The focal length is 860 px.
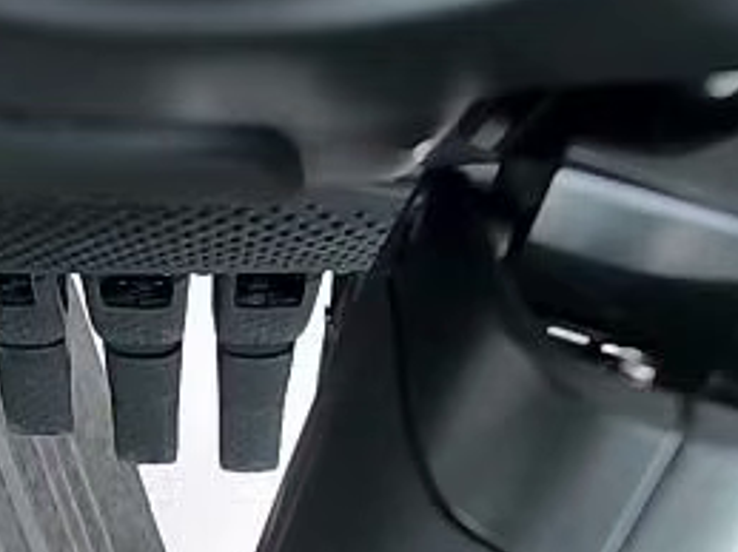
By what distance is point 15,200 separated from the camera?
71 millimetres

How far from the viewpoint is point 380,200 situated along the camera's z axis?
0.287 ft

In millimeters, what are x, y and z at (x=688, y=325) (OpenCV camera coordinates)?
(19, 3, 57)

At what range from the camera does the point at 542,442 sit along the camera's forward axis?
49 mm

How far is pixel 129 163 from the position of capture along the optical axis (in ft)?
0.20

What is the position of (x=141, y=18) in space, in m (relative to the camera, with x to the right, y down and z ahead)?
(-0.013, -0.014, 0.049)

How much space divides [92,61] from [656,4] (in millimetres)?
30

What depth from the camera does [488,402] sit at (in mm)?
50

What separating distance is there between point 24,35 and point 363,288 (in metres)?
0.03

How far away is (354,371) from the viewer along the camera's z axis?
2.26 inches

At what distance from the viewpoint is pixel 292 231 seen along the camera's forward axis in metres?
0.09

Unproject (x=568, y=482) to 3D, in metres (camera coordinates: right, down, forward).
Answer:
(0.011, 0.012, 0.049)

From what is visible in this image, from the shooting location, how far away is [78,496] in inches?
24.44

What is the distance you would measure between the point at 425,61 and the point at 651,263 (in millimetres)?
18

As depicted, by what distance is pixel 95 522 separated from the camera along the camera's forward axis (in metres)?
0.62
